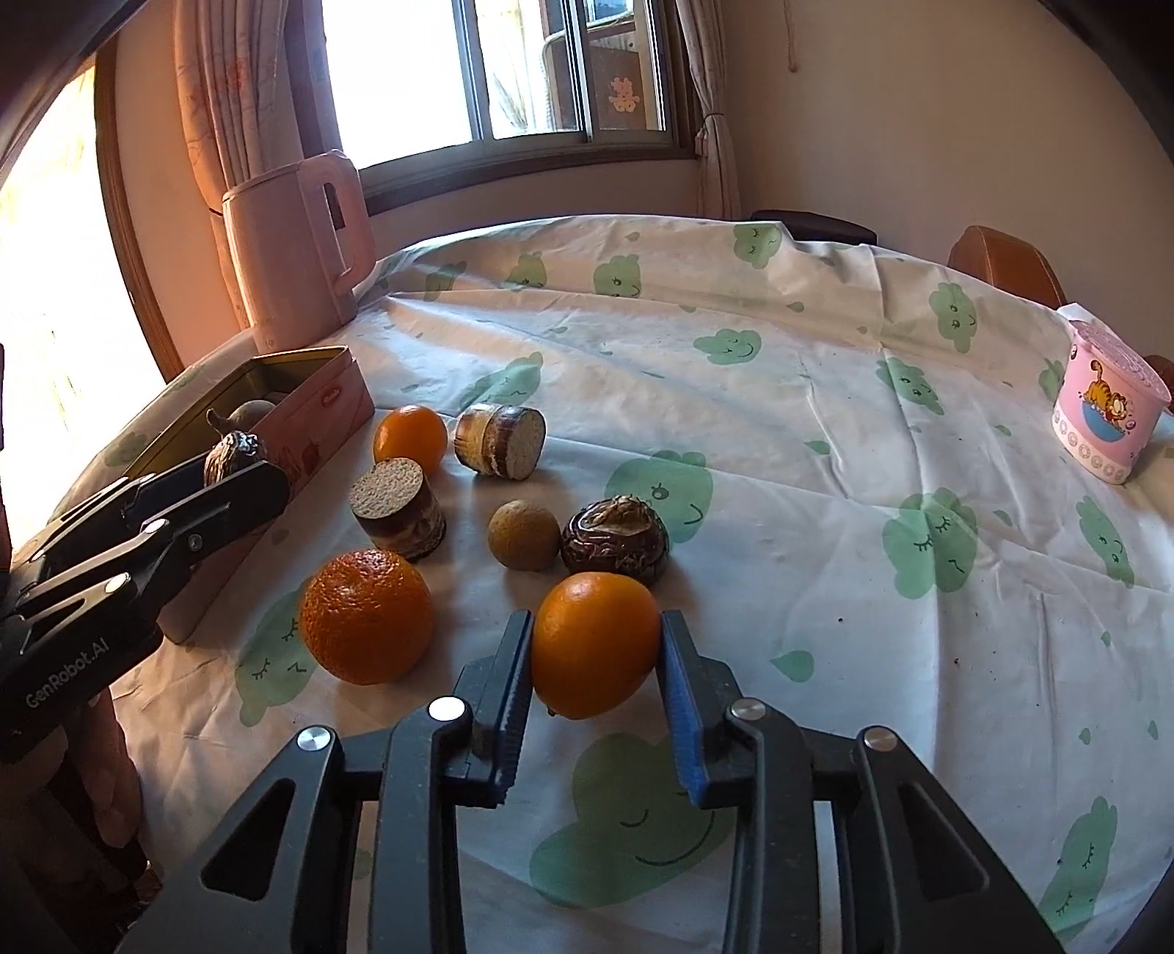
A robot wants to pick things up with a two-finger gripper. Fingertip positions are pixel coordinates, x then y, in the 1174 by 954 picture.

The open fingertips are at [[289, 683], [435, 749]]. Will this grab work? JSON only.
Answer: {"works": false, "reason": "slips"}

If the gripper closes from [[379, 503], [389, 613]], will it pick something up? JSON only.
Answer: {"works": false, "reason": "finger_hits_object"}

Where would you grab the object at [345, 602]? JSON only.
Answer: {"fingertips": [[316, 699], [451, 569]]}

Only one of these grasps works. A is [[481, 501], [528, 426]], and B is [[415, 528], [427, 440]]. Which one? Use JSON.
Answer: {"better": "A", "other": "misses"}

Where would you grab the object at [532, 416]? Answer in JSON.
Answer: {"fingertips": [[440, 476], [569, 435]]}

